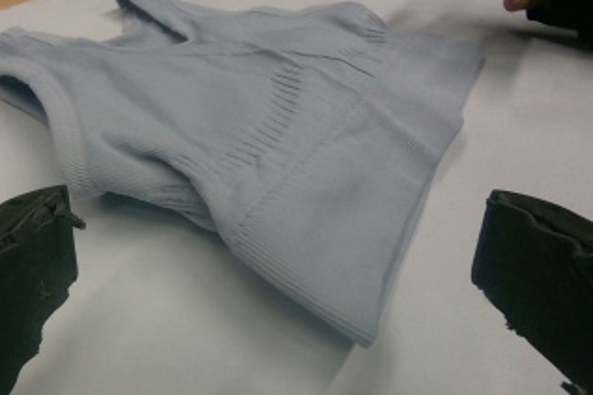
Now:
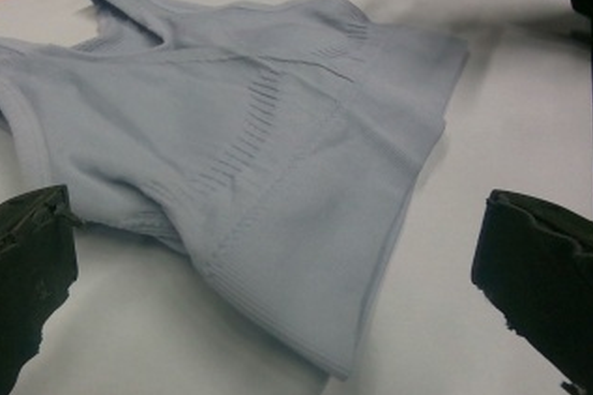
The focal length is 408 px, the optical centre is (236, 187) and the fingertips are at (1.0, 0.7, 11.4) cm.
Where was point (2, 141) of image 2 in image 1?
[31, 126]
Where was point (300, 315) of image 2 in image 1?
[324, 285]
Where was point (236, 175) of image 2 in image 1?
[261, 155]
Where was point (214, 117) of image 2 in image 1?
[238, 104]
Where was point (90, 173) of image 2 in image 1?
[121, 149]
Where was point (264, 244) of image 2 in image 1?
[289, 217]
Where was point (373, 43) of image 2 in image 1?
[390, 47]
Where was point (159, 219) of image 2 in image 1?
[186, 194]
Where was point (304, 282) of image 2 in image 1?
[327, 255]
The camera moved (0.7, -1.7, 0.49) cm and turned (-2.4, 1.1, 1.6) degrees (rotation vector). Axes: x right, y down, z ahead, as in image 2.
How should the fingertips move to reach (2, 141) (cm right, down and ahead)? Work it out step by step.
In image 1: (31, 126)
Lens distortion: small
Corrected for the turn = (31, 126) rotated by (2.4, -1.1, -1.6) degrees = (18, 114)
Parallax in y = 114 - 141 = -27 px
Pixels from centre = 114 - 187 = -73 px
Depth = (focal length * move down - pixels from centre * move ahead) / parallax = (408 * (-1.7) - (-73) * 0.49) / (-27) = (-693.6 - (-35.77)) / (-27) = -657.83 / (-27) = 24.4 cm
Right of the camera = (x - centre x) * depth / focal length = (2 - 236) * 24.4 / 408 = -14.0 cm
Down from the camera = (y - centre y) * depth / focal length = (141 - 187) * 24.4 / 408 = -2.8 cm
Offset = (right, down, depth) - fingertips = (-14.0, -2.8, 24.4) - (1.0, 0.7, 11.4) = (-15.0, -3.5, 13.0) cm
Is that point where the fingertips would close? no
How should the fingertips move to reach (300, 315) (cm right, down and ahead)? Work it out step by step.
In image 1: (324, 285)
Lens distortion: small
Corrected for the turn = (324, 285) rotated by (2.4, -1.1, -1.6) degrees = (318, 264)
Parallax in y = 264 - 315 = -51 px
Pixels from centre = 264 - 187 = 77 px
Depth = (focal length * move down - pixels from centre * move ahead) / parallax = (408 * (-1.7) - 77 * 0.49) / (-51) = (-693.6 - 37.73) / (-51) = -731.33 / (-51) = 14.3 cm
Right of the camera = (x - centre x) * depth / focal length = (300 - 236) * 14.3 / 408 = 2.2 cm
Down from the camera = (y - centre y) * depth / focal length = (315 - 187) * 14.3 / 408 = 4.5 cm
Offset = (right, down, depth) - fingertips = (2.2, 4.5, 14.3) - (1.0, 0.7, 11.4) = (1.2, 3.8, 2.9) cm
Is that point where the fingertips would close? no
